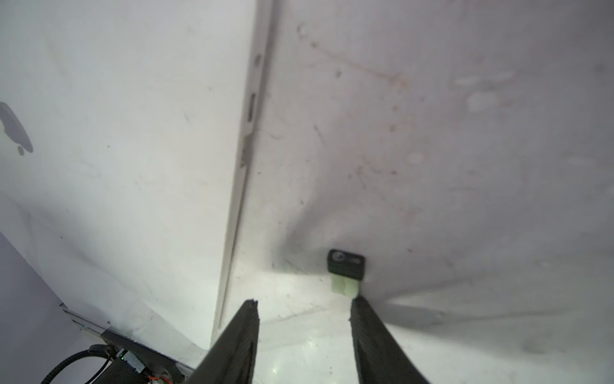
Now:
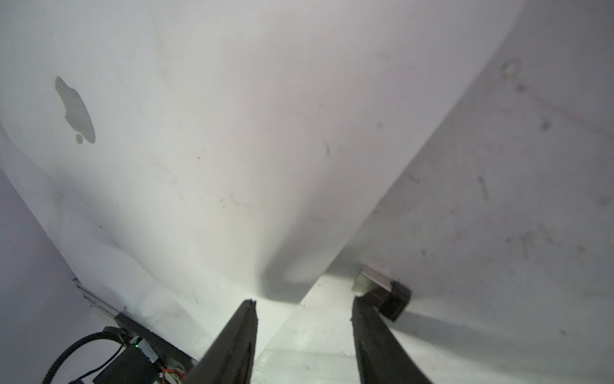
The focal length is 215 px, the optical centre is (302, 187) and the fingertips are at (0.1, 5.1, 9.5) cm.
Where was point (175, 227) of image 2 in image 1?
[115, 221]
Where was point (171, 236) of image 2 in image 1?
[115, 231]
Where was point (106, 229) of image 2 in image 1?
[66, 239]
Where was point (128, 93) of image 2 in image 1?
[43, 98]
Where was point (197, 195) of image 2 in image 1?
[119, 183]
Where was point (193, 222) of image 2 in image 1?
[125, 211]
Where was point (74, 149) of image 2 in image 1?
[19, 162]
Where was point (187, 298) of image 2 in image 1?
[147, 294]
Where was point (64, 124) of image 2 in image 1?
[6, 139]
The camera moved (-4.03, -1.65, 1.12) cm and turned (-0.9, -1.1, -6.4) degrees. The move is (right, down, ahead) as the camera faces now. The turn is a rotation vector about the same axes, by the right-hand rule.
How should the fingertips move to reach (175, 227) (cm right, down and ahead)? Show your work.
Match in image 1: (115, 221)
Lens distortion: small
Corrected for the turn = (115, 221) rotated by (0.9, 1.1, 6.4) degrees = (120, 197)
Disparity in x = 120 − 175 = -55 px
Pixels from centre = 120 − 302 = -182 px
Depth = (focal length × move right − pixels from centre × move ahead) ÷ disparity = (215 × (-4.03) − (-182) × 1.12) ÷ (-55) = (-866.45 − (-203.84)) ÷ (-55) = -662.61 ÷ (-55) = 12.0 cm
Right of the camera = (x − centre x) × depth ÷ focal length = (175 − 302) × 12.0 ÷ 215 = -7.1 cm
Down from the camera = (y − centre y) × depth ÷ focal length = (227 − 187) × 12.0 ÷ 215 = 2.2 cm
From the fingertips = (right, down, depth) − fingertips = (-7.1, 2.2, 12.0) − (0.1, 5.1, 9.5) = (-7.2, -2.9, 2.5) cm
Is that point where the fingertips would close? no
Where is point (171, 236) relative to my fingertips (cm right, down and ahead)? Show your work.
Match in image 1: (115, 231)
Lens distortion: small
Corrected for the turn = (115, 231) rotated by (0.9, 1.1, 6.4) degrees = (119, 206)
Disparity in x = 119 − 171 = -52 px
Pixels from centre = 119 − 302 = -183 px
Depth = (focal length × move right − pixels from centre × move ahead) ÷ disparity = (215 × (-4.03) − (-183) × 1.12) ÷ (-52) = (-866.45 − (-204.96)) ÷ (-52) = -661.49 ÷ (-52) = 12.7 cm
Right of the camera ≈ -7.8 cm
Down from the camera ≈ 2.7 cm
From the fingertips = (right, down, depth) − fingertips = (-7.8, 2.7, 12.7) − (0.1, 5.1, 9.5) = (-7.9, -2.4, 3.2) cm
Is that point where the fingertips would close? no
